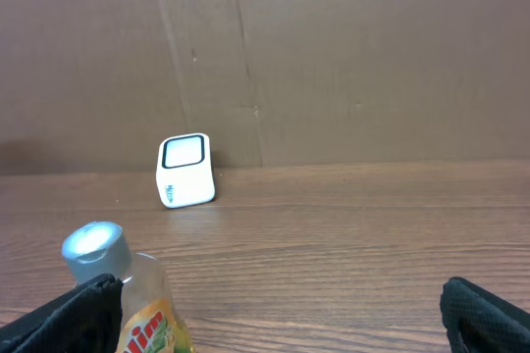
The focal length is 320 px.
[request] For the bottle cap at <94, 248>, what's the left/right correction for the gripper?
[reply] Left by 0.112 m
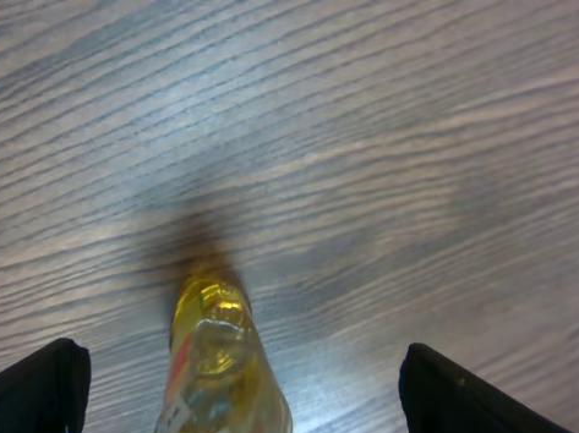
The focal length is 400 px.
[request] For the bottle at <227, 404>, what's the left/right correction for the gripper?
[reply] Left by 0.004 m
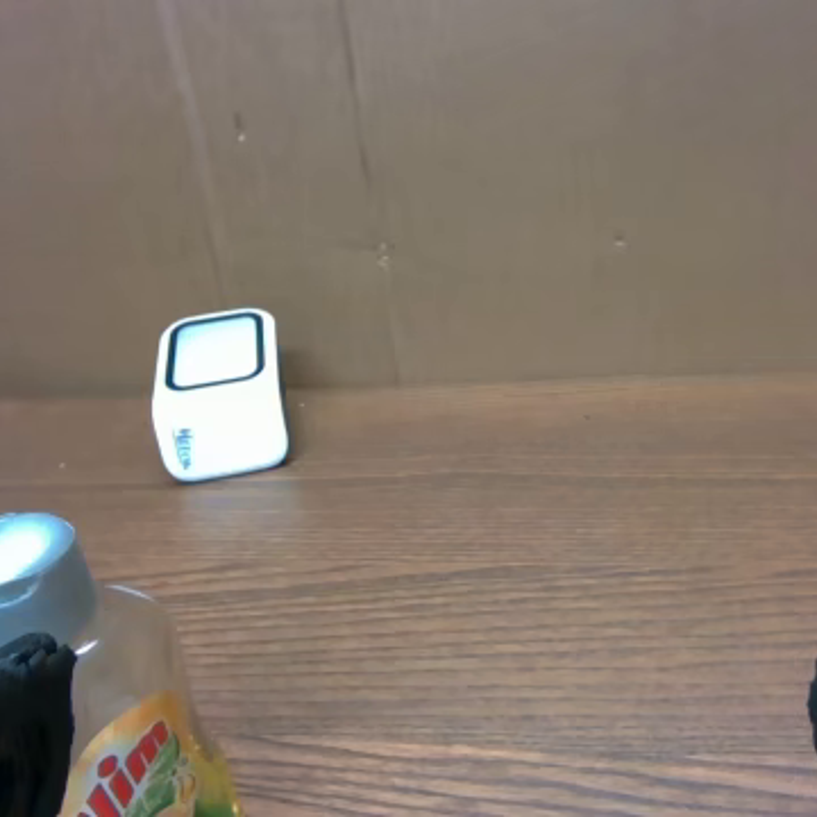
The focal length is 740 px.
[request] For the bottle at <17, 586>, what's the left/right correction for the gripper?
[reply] Left by 0.105 m
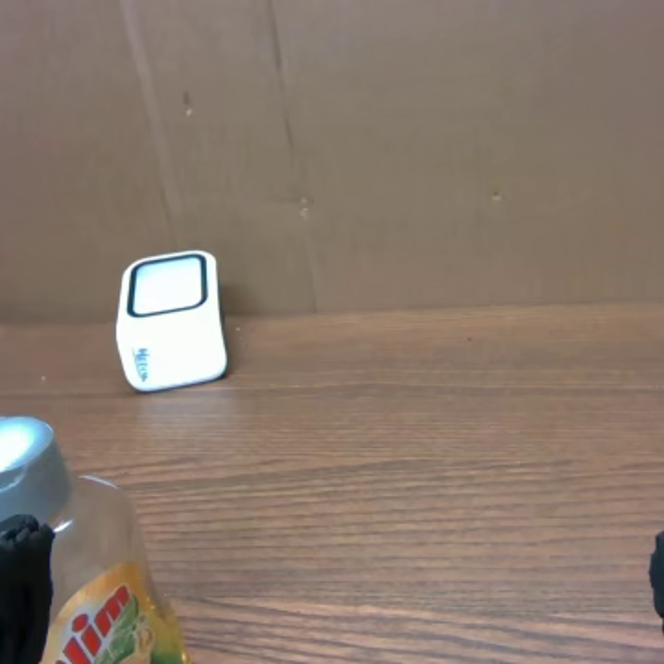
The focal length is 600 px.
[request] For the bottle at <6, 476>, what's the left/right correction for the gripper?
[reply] Left by 0.105 m
